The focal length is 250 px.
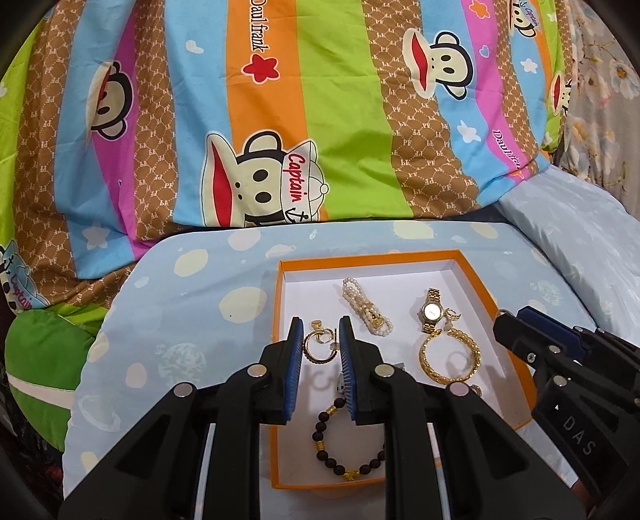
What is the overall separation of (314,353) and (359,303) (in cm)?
6.5

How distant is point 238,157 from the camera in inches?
13.65

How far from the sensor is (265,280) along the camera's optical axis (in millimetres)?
270

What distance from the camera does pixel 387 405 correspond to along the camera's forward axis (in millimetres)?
65

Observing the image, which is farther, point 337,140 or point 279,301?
point 337,140

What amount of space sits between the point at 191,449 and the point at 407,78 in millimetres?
571

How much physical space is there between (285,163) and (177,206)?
202 millimetres

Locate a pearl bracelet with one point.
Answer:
[366,307]

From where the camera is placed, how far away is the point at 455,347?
0.641ft

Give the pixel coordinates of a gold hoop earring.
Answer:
(317, 346)

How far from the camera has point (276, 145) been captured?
14.80 inches

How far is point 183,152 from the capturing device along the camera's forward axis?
355 mm

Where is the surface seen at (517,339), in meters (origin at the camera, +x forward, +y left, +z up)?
(0.097, -0.108, -0.044)

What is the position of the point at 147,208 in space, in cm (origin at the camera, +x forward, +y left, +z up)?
(36.5, 31.7, 9.4)

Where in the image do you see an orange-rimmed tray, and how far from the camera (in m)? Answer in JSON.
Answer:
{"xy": [370, 259], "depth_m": 0.256}

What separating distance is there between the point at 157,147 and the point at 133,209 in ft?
0.427

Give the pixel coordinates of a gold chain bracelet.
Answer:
(447, 356)

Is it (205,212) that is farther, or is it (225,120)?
(205,212)

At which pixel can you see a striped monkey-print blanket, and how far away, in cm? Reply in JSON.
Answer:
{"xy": [280, 120], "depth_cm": 36.1}

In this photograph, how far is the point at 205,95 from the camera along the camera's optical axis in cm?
30.5

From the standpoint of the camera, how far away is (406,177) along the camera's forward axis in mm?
396

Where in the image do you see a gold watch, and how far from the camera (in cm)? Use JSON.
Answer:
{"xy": [430, 310], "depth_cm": 21.7}

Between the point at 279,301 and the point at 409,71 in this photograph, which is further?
the point at 409,71
